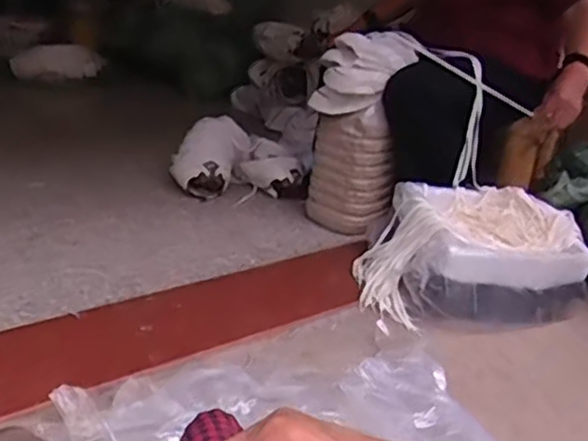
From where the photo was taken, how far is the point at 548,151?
1560 mm

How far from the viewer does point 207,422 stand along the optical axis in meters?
0.460

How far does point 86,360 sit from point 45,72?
67.42 inches

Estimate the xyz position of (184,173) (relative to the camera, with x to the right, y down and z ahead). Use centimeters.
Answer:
(-26.4, -11.3, 166.6)

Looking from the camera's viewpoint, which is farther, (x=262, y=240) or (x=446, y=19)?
(x=446, y=19)

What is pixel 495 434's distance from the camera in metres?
1.177

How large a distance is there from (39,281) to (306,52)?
1331 mm

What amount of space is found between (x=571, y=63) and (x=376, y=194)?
1.558 ft

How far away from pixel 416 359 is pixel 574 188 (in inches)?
23.09

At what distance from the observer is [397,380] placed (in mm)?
1119

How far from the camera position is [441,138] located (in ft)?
4.862

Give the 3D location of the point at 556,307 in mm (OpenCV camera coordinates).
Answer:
(516, 171, 1350)

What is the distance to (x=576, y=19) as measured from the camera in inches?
55.60

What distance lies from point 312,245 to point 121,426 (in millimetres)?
675

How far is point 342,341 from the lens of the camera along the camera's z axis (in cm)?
120.8

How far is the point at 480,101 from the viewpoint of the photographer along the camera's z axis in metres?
1.426

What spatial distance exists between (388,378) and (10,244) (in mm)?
797

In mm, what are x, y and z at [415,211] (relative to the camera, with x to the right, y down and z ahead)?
(243, -18, 1375)

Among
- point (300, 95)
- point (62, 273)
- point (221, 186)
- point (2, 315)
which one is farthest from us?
point (300, 95)

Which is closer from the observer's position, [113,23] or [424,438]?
[424,438]

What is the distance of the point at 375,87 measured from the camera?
4.730 feet

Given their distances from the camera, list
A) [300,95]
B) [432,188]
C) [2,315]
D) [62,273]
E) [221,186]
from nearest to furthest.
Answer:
[2,315] < [62,273] < [432,188] < [221,186] < [300,95]

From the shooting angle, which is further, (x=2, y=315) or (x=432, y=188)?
(x=432, y=188)
